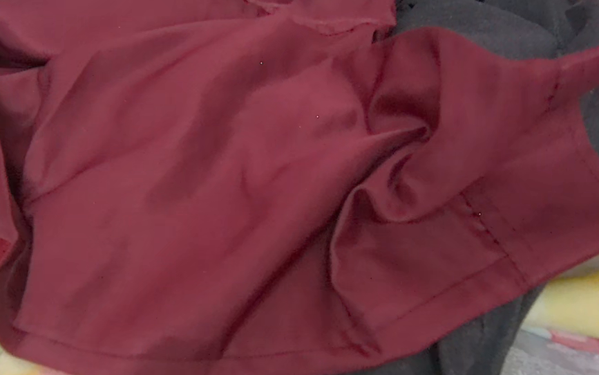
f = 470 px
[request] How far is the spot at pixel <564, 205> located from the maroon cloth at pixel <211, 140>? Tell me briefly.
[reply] Roughly 12.5 cm.
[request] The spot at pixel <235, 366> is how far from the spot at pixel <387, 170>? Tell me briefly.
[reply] It comes to 7.5 cm.
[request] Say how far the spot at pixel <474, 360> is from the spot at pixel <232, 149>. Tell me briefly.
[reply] Roughly 10.3 cm in a straight line.
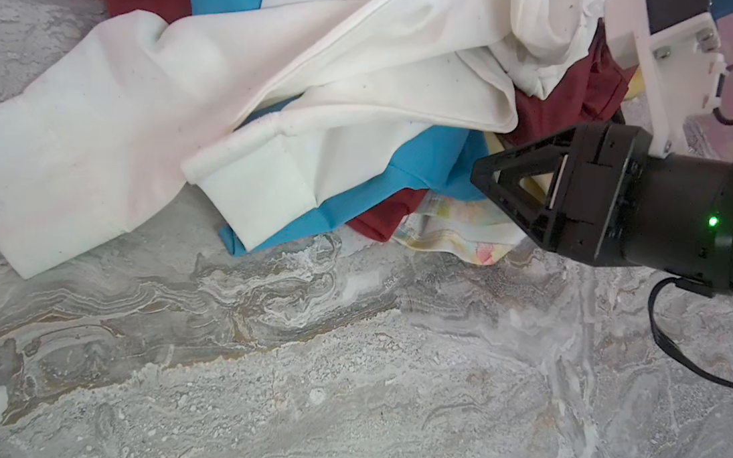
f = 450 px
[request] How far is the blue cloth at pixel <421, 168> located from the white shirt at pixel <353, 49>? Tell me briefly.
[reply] Roughly 8.0 cm.
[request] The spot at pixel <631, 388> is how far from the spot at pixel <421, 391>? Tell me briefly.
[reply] It comes to 20.6 cm.
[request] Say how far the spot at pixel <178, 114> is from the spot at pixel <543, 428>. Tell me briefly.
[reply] Roughly 33.4 cm in a straight line.
